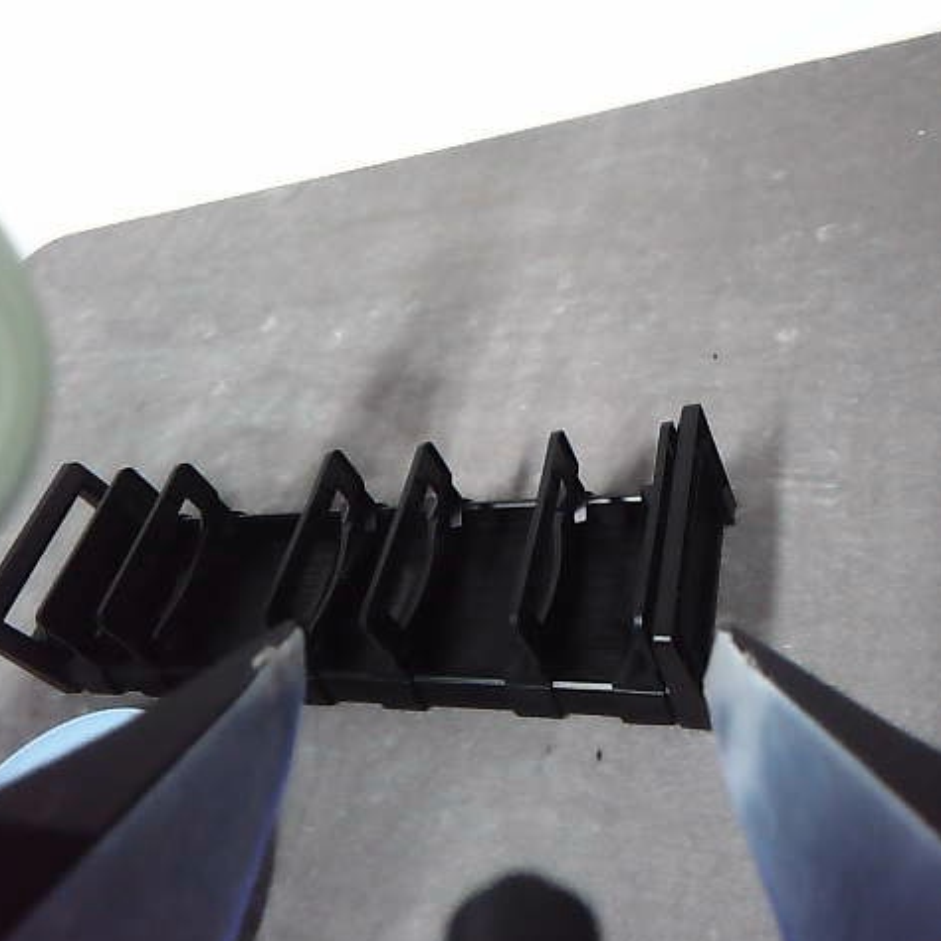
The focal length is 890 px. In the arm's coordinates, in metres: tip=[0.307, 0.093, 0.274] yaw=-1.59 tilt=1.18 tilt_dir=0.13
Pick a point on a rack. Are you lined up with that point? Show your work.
Rack: at (456, 597)
Spot straight below the gripper: below the picture
Error right in the picture ≈ -0.110 m
Error up in the picture ≈ 0.202 m
Picture right, in the arm's axes = (cos(yaw), sin(yaw)) = (cos(-1.59), sin(-1.59)) = (-0.019, -1.000)
Picture up, in the arm's axes = (-sin(yaw), cos(yaw)) = (1.000, -0.019)
Move = error right * picture right + error up * picture up = -0.110 * (-0.019, -1.000) + 0.202 * (1.000, -0.019) = (0.204, 0.106) m
New position = tip + move = (0.307, 0.093) + (0.204, 0.106) = (0.511, 0.199) m
Distance to move = sqrt(0.204^2 + 0.106^2) = 0.230 m
Lined up (within 0.02 m)? 0.230 >= 0.02, so no
